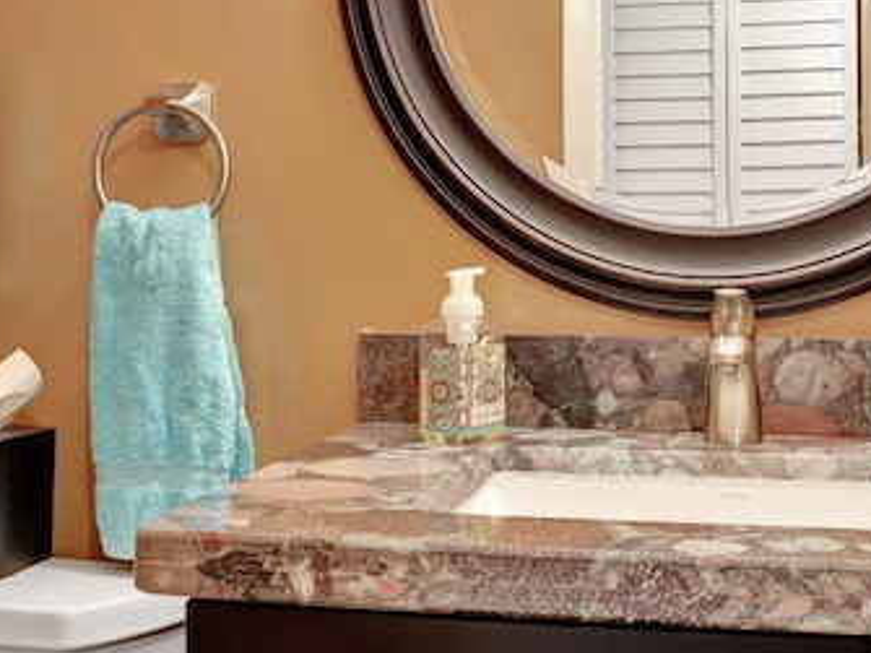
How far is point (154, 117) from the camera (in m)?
1.62
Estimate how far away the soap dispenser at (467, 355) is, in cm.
141.9
